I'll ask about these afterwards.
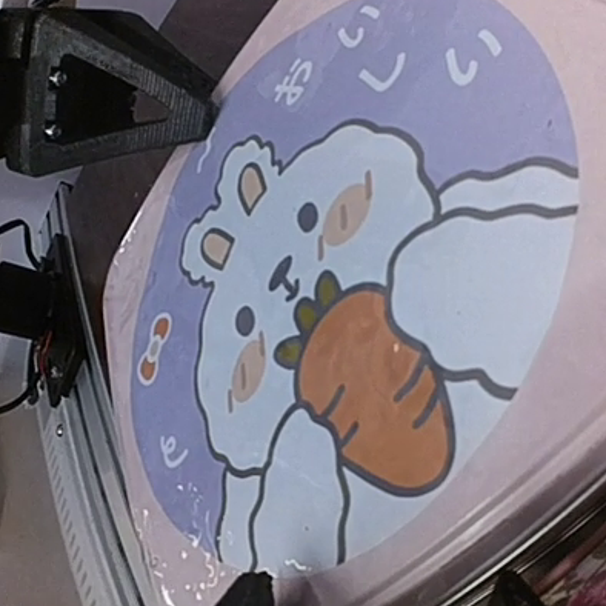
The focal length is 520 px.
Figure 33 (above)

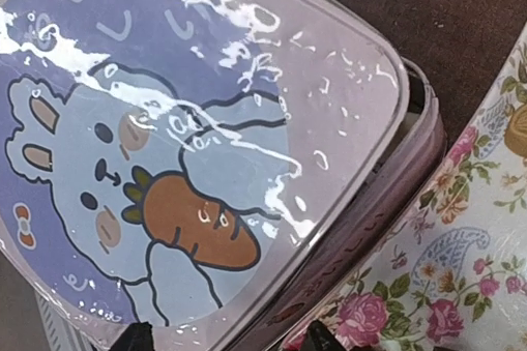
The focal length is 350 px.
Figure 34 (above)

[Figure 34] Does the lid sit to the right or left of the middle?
Left
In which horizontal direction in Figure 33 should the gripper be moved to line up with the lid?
Right
